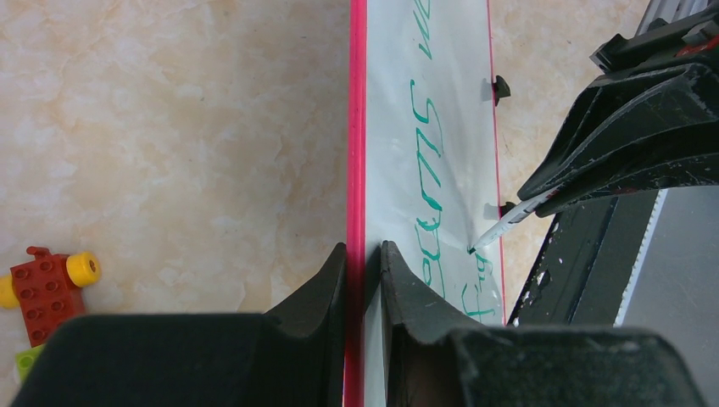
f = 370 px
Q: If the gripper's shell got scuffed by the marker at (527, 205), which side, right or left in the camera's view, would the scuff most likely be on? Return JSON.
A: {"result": "right"}
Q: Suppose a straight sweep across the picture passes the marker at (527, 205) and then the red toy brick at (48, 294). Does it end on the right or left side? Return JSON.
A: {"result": "left"}
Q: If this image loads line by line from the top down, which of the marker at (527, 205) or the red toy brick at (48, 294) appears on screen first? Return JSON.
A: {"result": "the marker"}
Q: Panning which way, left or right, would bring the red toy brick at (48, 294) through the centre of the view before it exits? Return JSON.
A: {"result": "left"}
